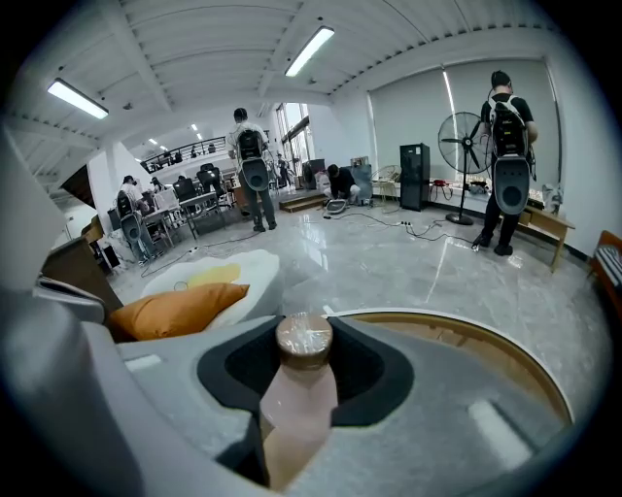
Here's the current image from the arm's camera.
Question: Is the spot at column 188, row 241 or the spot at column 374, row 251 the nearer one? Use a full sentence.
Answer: Checking the spot at column 188, row 241 against the spot at column 374, row 251, the one with less depth is the spot at column 374, row 251.

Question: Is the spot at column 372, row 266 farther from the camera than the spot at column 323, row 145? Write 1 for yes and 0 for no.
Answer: 0

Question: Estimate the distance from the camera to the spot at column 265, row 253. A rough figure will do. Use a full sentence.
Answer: In camera coordinates, the spot at column 265, row 253 has a depth of 38 inches.

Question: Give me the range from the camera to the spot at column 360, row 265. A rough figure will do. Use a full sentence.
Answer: Along the camera's viewing axis, the spot at column 360, row 265 is 42 inches out.

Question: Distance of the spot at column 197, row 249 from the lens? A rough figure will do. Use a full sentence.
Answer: The depth of the spot at column 197, row 249 is 75 inches.

